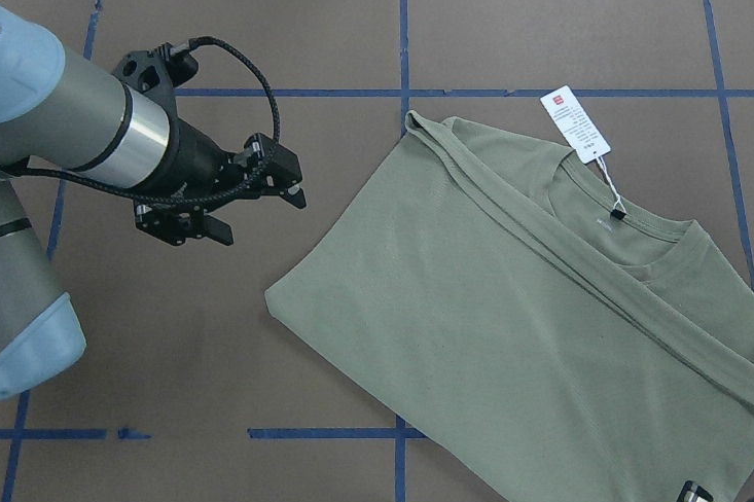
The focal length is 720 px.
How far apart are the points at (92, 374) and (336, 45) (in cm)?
47.9
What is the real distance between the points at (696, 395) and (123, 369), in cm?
61.3
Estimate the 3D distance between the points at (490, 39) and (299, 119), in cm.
26.6
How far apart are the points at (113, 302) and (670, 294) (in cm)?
62.1
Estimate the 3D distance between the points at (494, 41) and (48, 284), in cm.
60.5
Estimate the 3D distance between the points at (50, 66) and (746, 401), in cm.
71.8
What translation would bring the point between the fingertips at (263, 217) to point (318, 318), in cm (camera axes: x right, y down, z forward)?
4.5, 11.1, 6.1
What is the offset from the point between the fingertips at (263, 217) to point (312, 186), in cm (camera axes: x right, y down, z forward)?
2.6, -2.9, 14.3
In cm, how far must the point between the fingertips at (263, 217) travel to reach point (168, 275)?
18.4
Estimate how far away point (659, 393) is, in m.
0.76
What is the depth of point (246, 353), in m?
0.79
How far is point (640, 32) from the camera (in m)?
0.93
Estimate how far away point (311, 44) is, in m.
0.93
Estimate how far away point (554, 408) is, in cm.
75.9
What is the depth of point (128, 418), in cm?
76.1
